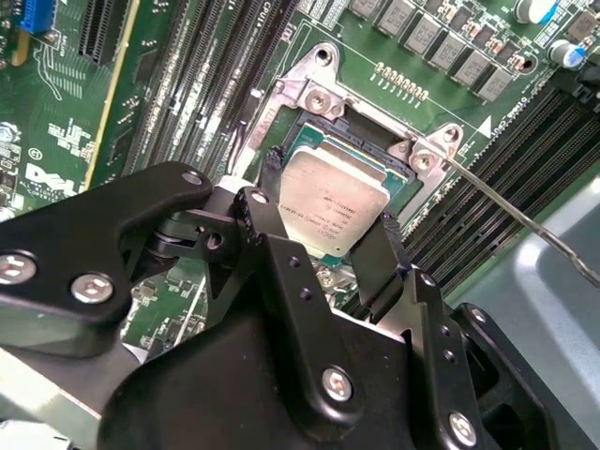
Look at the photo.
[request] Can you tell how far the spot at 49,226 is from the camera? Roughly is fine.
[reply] Maybe 7 centimeters.
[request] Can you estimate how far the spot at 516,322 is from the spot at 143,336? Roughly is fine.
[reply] They're about 19 centimeters apart.
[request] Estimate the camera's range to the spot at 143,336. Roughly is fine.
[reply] About 21 centimeters from the camera.
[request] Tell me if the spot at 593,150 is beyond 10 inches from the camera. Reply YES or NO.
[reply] NO
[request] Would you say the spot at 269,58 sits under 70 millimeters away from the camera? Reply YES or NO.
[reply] NO
